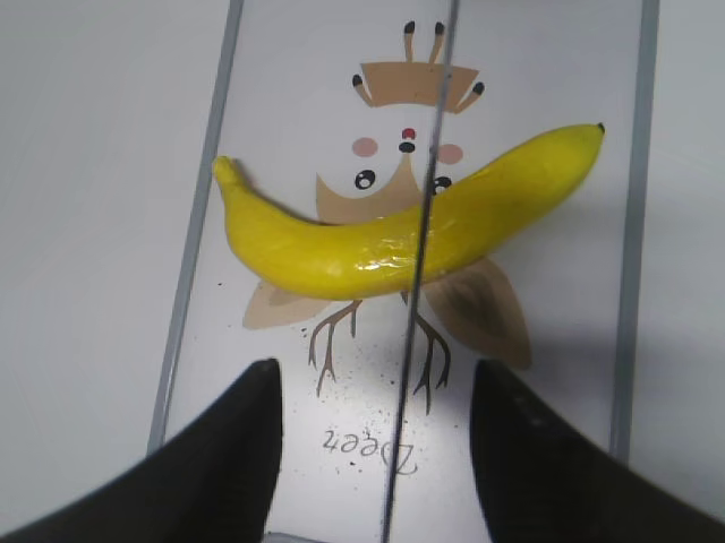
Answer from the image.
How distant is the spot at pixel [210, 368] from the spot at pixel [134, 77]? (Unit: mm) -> Approximately 171 millimetres.
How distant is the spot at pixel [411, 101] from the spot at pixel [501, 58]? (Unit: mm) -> Approximately 49 millimetres.
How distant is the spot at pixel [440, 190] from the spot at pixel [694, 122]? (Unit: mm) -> Approximately 123 millimetres.
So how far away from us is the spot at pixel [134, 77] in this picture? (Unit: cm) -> Approximately 31.9 centimetres.
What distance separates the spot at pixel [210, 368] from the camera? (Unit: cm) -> Approximately 28.5 centimetres.
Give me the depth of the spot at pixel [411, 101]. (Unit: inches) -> Approximately 11.3 inches.
